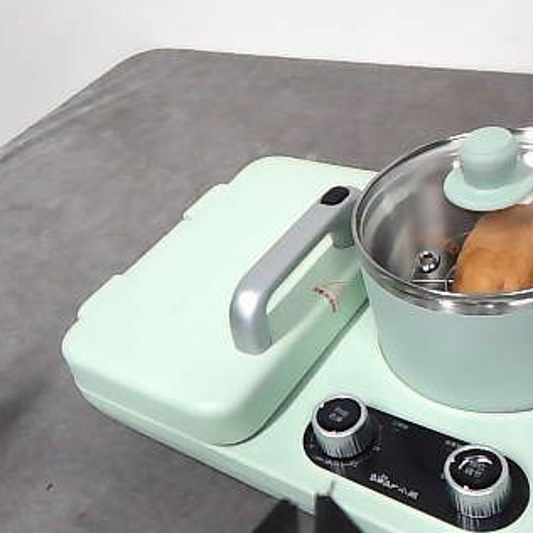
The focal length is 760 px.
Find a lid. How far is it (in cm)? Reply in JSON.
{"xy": [495, 193], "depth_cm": 40.2}
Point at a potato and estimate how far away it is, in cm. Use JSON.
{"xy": [508, 253], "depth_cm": 40.9}
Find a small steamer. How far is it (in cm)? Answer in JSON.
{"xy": [500, 336], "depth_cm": 39.2}
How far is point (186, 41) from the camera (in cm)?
106.5
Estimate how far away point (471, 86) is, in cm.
82.0
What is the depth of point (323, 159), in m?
0.781
